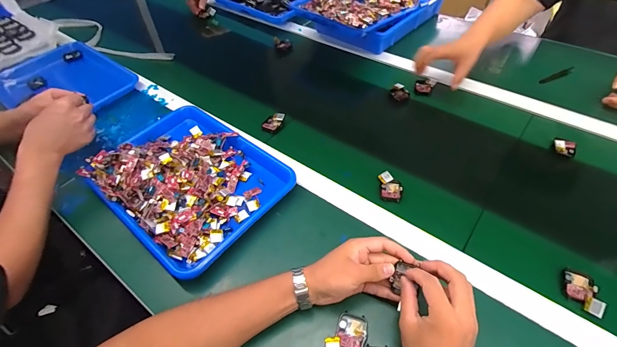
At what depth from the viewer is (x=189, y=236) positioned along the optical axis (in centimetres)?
49.0

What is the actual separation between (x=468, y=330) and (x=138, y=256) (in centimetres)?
57.6

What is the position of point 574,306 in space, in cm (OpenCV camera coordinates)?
(35.4, 17.7, 43.4)

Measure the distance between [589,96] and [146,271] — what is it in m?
0.988

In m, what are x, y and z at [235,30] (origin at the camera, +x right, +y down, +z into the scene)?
(-0.232, -0.456, 1.038)

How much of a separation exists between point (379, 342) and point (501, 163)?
994mm

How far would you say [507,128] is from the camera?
65.8cm

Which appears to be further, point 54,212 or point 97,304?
point 97,304

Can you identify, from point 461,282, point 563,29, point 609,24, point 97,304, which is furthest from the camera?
point 563,29

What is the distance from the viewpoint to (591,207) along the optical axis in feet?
3.294

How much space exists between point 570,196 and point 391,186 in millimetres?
842

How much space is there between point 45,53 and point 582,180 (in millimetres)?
1593

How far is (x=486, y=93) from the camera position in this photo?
2.277ft

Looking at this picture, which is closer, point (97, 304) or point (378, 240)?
point (378, 240)

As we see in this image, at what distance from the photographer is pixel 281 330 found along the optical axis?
1.390 ft

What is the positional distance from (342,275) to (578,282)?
1.089 ft

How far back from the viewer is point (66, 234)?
0.606 m

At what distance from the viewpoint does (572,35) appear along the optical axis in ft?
2.828

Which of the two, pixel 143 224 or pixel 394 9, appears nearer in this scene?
pixel 143 224

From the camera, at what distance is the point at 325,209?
1.764ft

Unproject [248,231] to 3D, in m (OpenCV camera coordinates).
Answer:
(-0.096, 0.092, 0.520)

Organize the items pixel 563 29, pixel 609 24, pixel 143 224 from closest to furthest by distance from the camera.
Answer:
pixel 143 224 → pixel 609 24 → pixel 563 29

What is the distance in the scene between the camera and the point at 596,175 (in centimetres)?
99.4
